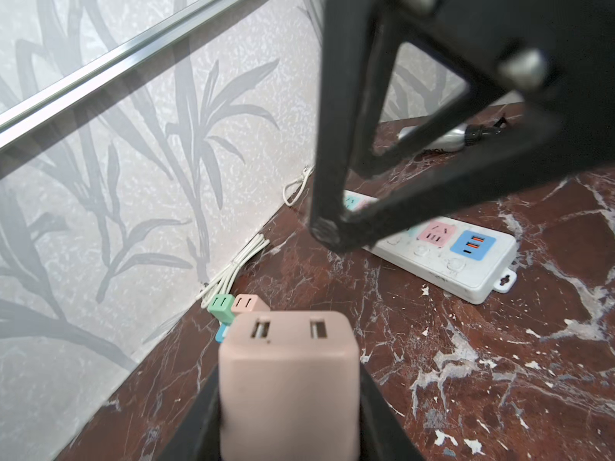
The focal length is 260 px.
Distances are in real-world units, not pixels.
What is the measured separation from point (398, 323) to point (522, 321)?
0.374 feet

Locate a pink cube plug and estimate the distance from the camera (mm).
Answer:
(288,379), 68 mm

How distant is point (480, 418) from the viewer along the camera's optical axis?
0.23 meters

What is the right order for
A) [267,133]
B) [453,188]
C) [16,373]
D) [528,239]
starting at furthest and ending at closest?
[267,133] → [16,373] → [528,239] → [453,188]

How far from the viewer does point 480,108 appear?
11.6cm

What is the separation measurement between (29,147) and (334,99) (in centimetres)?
54.2

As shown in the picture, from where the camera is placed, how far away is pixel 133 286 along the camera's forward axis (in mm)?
495

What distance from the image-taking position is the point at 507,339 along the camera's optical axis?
254mm

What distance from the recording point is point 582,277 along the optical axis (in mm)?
260

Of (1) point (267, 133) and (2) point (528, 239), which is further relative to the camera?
(1) point (267, 133)

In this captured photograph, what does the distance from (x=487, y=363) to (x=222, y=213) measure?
52.2 centimetres

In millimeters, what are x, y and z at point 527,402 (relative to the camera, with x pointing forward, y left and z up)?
(219, -179, -131)

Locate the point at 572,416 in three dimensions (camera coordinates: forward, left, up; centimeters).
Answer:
(20.4, -19.8, -13.1)

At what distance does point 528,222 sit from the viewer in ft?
1.06

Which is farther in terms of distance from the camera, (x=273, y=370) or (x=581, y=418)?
(x=581, y=418)

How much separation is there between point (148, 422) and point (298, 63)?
0.76 metres

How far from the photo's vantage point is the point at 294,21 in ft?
2.06

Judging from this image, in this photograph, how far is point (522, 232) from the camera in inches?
12.48
